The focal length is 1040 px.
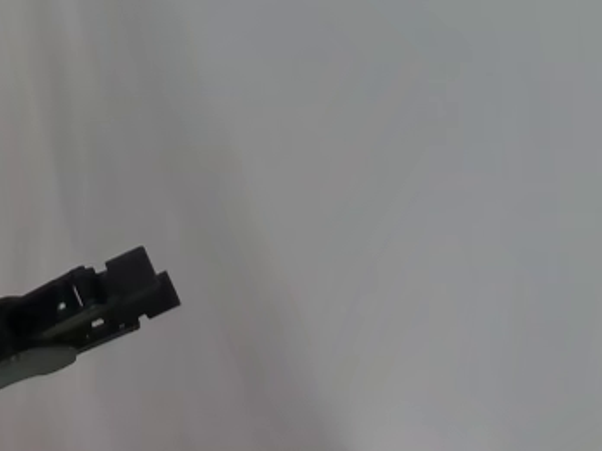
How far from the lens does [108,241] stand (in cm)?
122.4

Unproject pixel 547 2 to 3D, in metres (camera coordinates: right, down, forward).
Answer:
(0.142, -0.129, 0.627)

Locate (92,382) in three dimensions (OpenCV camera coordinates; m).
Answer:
(-0.271, 0.205, 1.345)

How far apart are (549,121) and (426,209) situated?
129 millimetres

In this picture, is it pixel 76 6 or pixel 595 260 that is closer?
pixel 595 260

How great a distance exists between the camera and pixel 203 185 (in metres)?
1.010

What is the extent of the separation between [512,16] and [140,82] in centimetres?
52.5

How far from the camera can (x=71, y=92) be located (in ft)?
4.074

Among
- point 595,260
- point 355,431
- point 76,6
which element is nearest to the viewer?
point 595,260

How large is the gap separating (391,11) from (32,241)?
2.799ft

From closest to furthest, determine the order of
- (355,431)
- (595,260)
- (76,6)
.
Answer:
1. (595,260)
2. (355,431)
3. (76,6)

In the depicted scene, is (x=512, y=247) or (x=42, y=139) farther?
(x=42, y=139)

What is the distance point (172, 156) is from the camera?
1052 millimetres

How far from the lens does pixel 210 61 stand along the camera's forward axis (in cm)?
95.9

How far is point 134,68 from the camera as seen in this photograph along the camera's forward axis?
3.582ft

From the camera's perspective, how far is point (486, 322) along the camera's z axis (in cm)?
71.1

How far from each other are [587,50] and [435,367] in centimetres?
26.1

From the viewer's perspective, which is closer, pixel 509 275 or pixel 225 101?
pixel 509 275

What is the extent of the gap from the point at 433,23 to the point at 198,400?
53.5cm

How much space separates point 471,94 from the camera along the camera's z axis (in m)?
0.690

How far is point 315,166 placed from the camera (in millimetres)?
846

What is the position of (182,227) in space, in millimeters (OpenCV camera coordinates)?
(-120, 2, 1059)

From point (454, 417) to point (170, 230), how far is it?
1.410 feet
